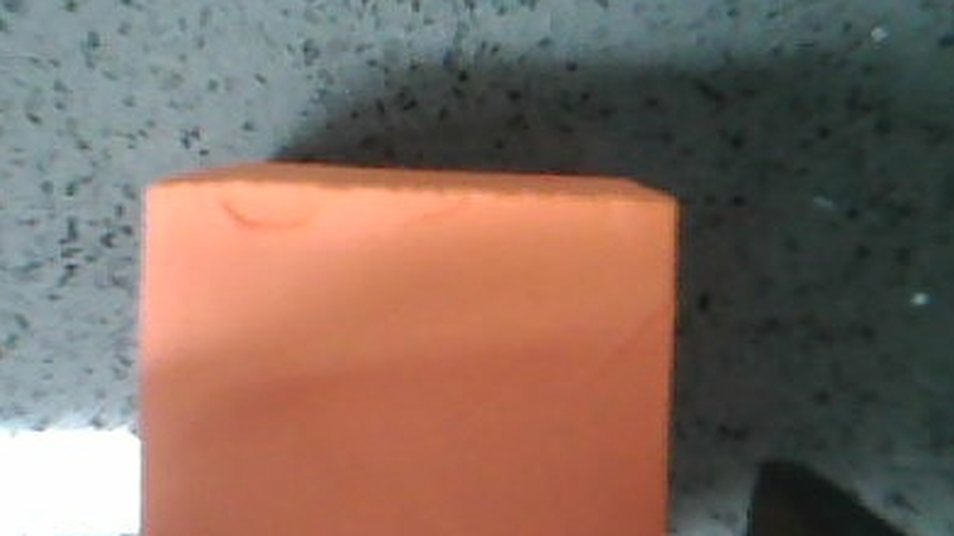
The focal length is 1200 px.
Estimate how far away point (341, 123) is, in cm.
19.3
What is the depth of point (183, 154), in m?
0.196
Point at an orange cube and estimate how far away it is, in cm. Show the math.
Position in the image: (405, 425)
Edges: (143, 451), (666, 470)
Size in pixels = √((666 − 143)² + (470 − 451)²) = 523 px
True size ≈ 5.9 cm
Distance = focal length × true size ÷ size in pixels = 1200 × 5.9 ÷ 523 = 13.5 cm
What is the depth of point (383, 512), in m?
0.135
